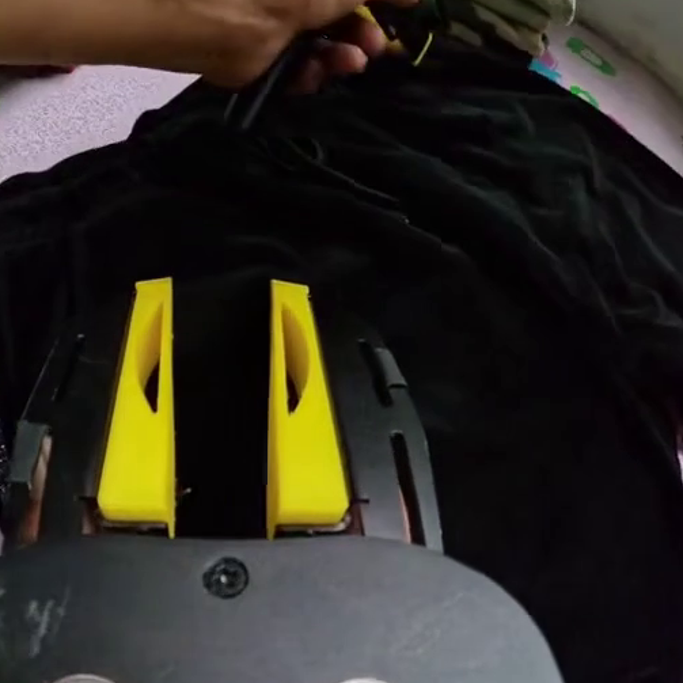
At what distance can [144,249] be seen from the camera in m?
0.18

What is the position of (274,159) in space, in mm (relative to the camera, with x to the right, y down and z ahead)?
(-38, -113, 219)

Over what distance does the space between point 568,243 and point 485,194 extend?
80mm

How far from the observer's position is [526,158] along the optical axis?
11.46 inches

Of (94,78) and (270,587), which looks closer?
(270,587)

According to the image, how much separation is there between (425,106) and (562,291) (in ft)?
0.57

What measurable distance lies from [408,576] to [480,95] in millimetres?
375

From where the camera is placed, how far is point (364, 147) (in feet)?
0.80

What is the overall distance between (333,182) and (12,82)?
38.2cm

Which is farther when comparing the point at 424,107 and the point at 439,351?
the point at 424,107

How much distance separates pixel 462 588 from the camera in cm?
5.5

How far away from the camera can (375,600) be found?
0.05m

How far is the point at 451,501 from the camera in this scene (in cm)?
19.1

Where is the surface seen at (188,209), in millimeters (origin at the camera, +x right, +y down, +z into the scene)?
(-87, -76, 199)

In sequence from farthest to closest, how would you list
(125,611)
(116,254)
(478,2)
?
(478,2) → (116,254) → (125,611)

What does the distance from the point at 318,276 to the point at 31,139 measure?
283 mm

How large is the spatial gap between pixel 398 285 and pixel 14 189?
25.1cm

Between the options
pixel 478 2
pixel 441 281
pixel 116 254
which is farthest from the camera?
pixel 478 2

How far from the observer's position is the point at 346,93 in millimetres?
258

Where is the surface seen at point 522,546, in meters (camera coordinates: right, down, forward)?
(0.105, 0.112, 0.193)

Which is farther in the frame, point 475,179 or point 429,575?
point 475,179

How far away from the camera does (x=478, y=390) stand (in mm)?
214

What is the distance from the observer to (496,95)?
309mm
